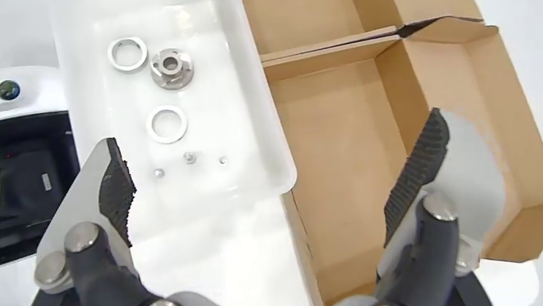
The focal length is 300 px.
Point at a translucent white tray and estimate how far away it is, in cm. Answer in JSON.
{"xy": [182, 0], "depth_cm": 43.3}
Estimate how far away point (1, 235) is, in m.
0.68
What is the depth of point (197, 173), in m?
0.39
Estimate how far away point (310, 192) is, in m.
0.41
